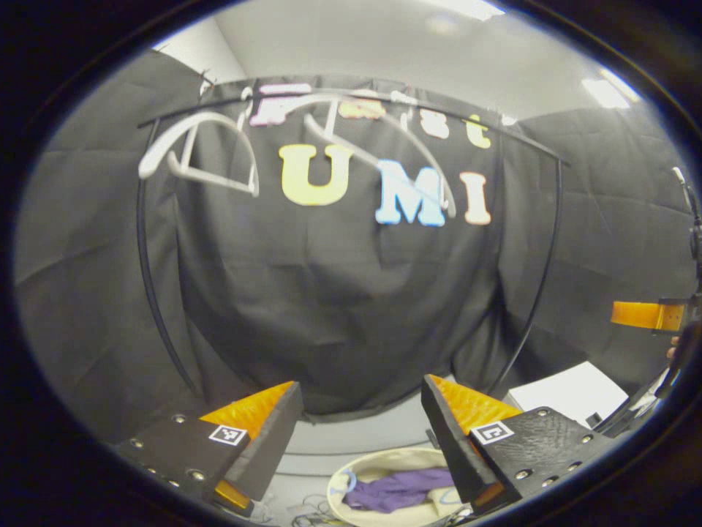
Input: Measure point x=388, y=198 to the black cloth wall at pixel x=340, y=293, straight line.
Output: ~466 mm
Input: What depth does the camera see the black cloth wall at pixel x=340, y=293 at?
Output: ~856 mm
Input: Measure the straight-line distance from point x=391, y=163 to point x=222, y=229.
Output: ~738 mm
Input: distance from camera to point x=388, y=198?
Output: ~904 mm
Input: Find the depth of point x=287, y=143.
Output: ~810 mm
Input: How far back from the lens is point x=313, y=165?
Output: ~855 mm
